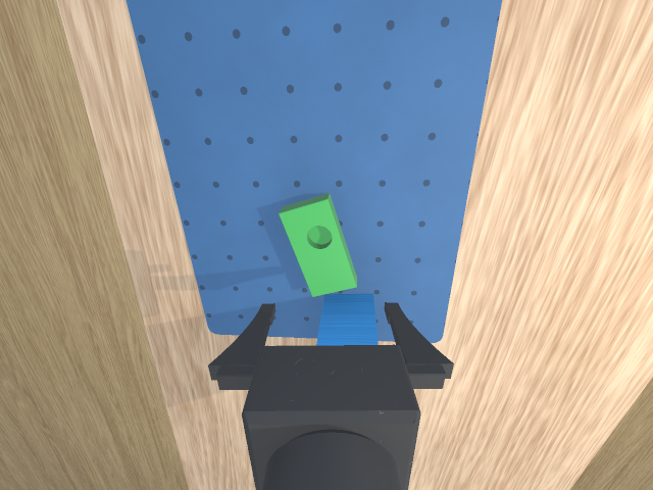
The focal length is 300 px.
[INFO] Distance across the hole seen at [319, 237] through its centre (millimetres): 20
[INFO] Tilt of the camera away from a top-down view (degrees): 26
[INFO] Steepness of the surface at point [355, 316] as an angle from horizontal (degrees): 90
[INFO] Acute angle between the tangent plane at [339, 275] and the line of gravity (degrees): 90
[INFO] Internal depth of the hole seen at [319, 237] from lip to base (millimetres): 9
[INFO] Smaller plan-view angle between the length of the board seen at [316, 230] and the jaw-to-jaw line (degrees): 73
